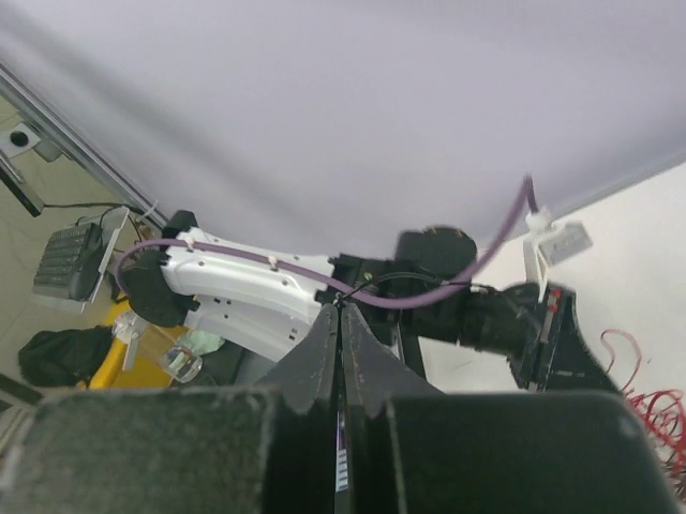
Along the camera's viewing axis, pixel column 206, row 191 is 29.5 in out.
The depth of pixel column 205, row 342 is 38.4 in.
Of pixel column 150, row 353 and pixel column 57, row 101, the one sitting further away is pixel column 150, row 353.
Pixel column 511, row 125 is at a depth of 26.8 in.
